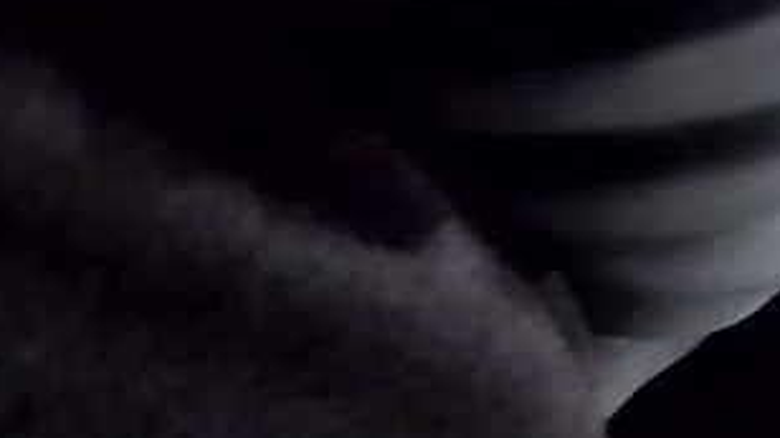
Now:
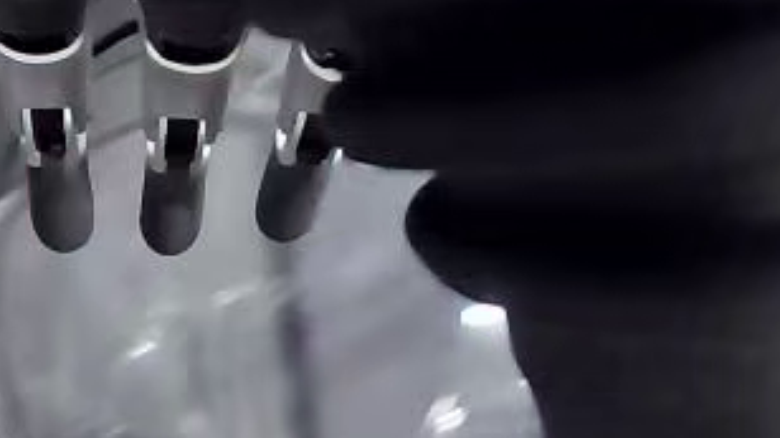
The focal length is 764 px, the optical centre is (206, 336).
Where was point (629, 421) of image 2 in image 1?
on the gripper
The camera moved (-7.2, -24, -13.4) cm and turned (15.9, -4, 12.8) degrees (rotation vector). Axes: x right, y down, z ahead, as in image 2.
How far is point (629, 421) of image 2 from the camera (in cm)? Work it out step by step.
Same point in image 1: it moves with the camera, so can't triangulate
Estimated depth ~ 6.4 cm
